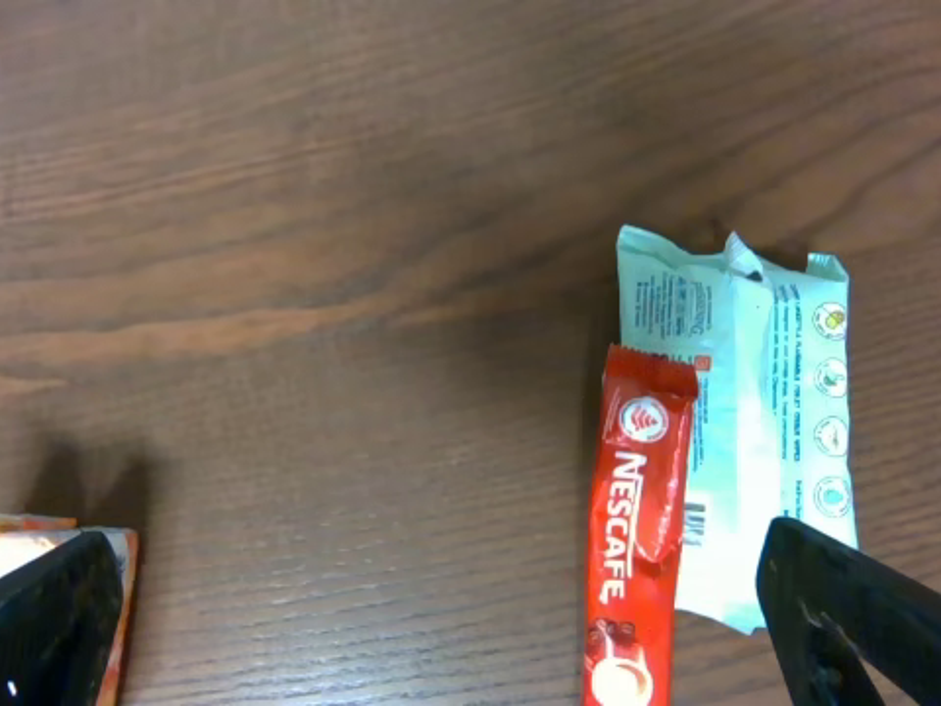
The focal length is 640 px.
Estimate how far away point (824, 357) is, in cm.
20.5
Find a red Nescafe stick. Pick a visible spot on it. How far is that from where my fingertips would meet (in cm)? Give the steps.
Where the fingertips would meet: at (424, 584), depth ≈ 9.5 cm
Red Nescafe stick: at (638, 530), depth ≈ 19.9 cm
Forward = object depth − fingertip depth = 19.9 − 9.5 = 10.4 cm
Right of the fingertips ≈ 6.7 cm
Down from the fingertips ≈ 2.2 cm
Straight-line distance = √(forward² + right² + down²) = √(10.4² + 6.7² + 2.2²) = 12.6 cm
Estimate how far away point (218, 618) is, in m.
0.23
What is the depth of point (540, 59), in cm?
27.5
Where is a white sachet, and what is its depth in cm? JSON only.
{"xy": [777, 393], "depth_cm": 20.6}
